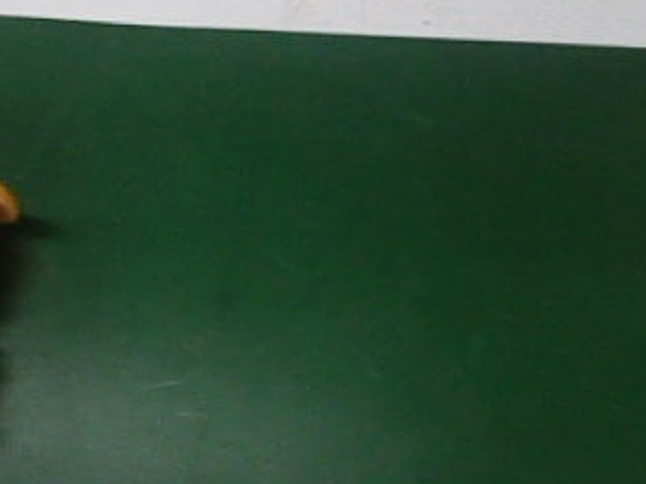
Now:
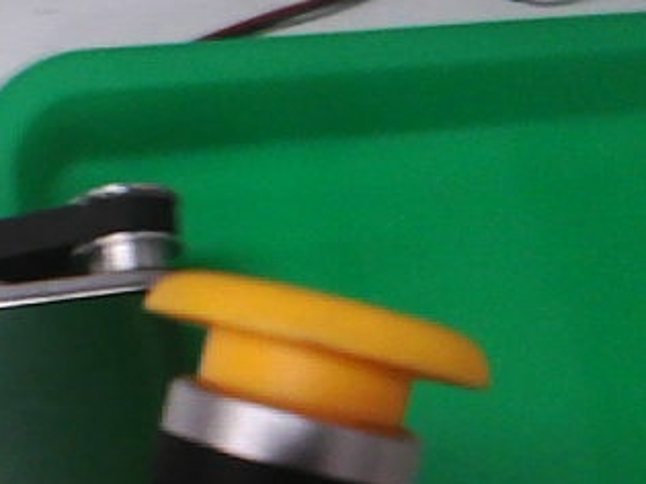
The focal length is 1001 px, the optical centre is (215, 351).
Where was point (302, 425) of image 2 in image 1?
moved
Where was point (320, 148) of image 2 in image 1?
out of view
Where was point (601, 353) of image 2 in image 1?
out of view
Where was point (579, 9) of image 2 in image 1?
out of view
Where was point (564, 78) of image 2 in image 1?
out of view
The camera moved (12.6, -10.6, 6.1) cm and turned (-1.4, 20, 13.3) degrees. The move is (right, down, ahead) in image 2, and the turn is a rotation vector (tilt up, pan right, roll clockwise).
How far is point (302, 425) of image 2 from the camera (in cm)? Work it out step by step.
In image 1: it moved, so can't triangulate
Depth: about 9.7 cm
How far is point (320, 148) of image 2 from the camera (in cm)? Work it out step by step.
In image 1: out of view, so can't triangulate
Depth: about 34.5 cm
